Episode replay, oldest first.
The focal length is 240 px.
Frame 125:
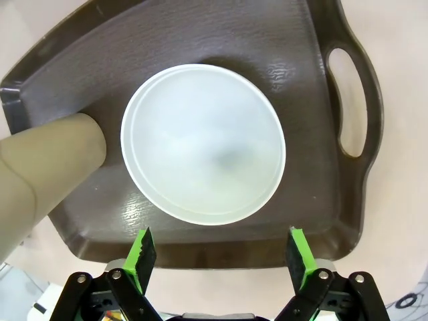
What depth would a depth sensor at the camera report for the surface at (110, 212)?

28 cm

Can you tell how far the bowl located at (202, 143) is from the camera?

20 cm

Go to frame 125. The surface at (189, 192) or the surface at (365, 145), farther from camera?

the surface at (189, 192)

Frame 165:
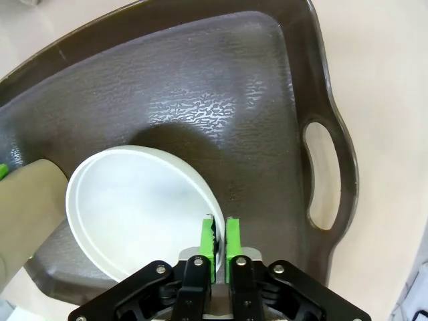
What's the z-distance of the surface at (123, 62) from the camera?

16 cm

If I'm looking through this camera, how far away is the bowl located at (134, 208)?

17 cm

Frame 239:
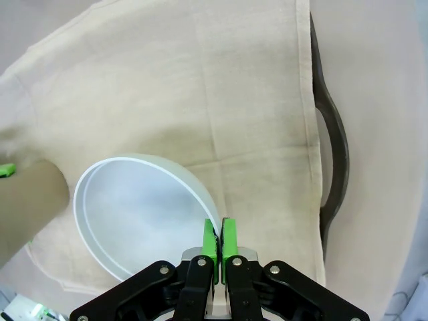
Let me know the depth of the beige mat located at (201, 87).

19 cm

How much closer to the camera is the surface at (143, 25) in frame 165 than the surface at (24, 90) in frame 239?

6 cm

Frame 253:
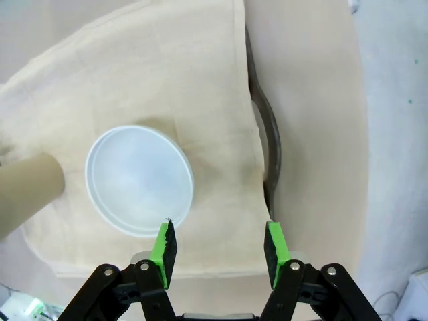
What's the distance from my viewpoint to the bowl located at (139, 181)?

26 cm

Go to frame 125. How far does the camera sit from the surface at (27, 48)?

21 cm

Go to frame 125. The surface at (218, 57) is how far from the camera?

18 cm

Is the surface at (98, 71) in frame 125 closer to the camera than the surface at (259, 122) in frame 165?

no

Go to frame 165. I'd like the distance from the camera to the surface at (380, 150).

16 cm

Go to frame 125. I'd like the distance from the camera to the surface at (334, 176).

20 cm

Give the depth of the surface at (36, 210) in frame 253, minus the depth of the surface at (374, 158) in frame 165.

8 cm

